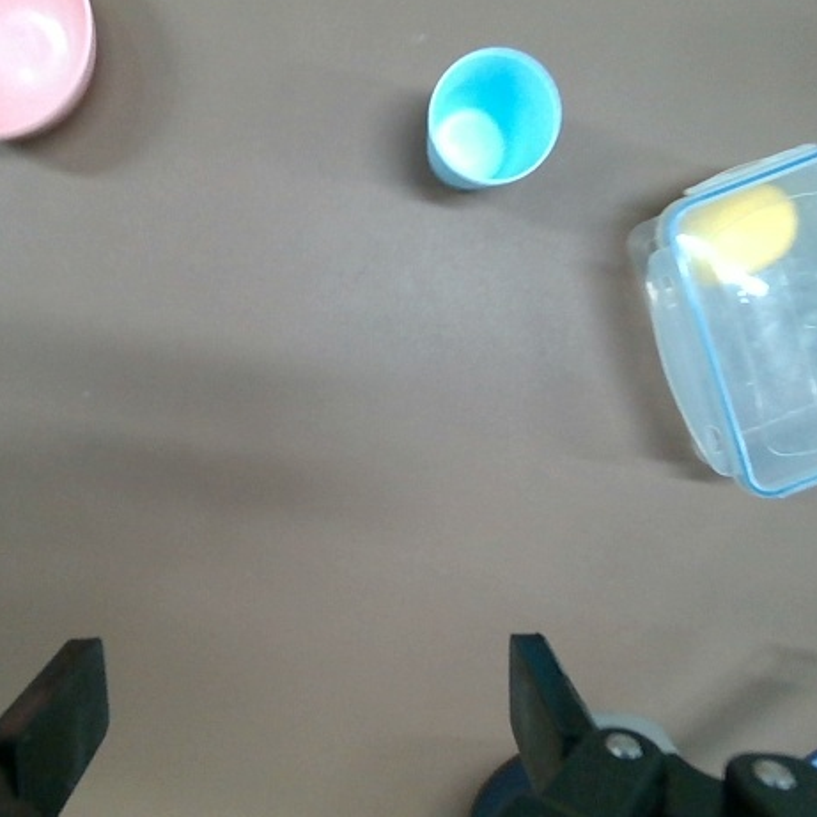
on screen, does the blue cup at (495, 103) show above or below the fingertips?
The blue cup at (495, 103) appears above the fingertips in the image.

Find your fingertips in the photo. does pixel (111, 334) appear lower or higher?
In the photo, pixel (111, 334) appears higher than the fingertips.

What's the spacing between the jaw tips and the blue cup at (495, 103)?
15.6 inches, roughly.

